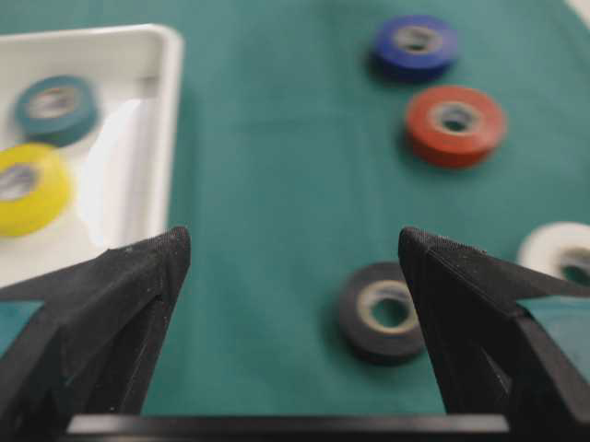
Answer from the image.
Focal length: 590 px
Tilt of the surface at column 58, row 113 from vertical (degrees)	89
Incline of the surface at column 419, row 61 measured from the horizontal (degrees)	3
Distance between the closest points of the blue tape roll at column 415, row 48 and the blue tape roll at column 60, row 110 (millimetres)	247
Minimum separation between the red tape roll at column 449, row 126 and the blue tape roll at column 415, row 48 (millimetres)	27
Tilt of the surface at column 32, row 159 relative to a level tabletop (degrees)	8
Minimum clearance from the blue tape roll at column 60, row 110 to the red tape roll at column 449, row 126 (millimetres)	259
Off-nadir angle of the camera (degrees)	35
